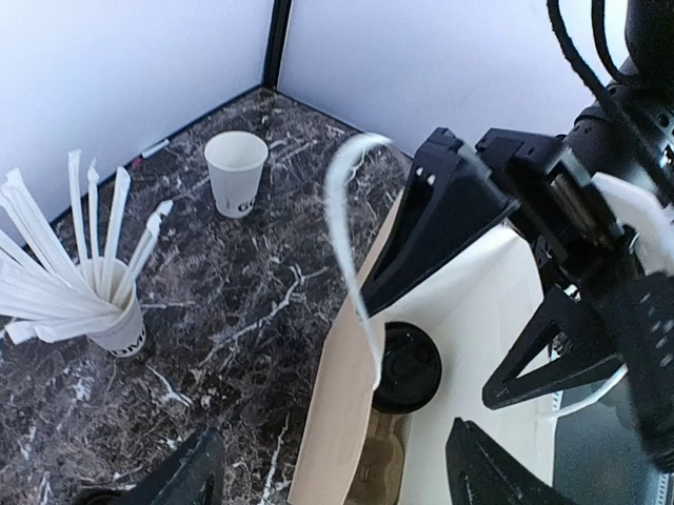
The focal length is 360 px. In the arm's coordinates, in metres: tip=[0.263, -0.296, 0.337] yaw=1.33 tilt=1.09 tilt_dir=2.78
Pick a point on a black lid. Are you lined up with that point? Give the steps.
Black lid: at (413, 363)
Where the gripper would land, going straight down: (270, 479)
Error right in the image ≈ 0.116 m
Error up in the image ≈ 0.098 m
Image right, in the arm's axes = (cos(yaw), sin(yaw)) = (cos(1.33), sin(1.33)) = (0.238, 0.971)
Image up, in the arm's axes = (-sin(yaw), cos(yaw)) = (-0.971, 0.238)
Move = error right · image right + error up · image up = 0.116 · (0.238, 0.971) + 0.098 · (-0.971, 0.238) = (-0.068, 0.136) m
Goal = tip + move = (0.263, -0.296) + (-0.068, 0.136) = (0.195, -0.160) m
Distance to move = √((-0.068)² + 0.136²) = 0.152 m
Lined up (within 0.02 m)? 0.152 ≥ 0.02, so no
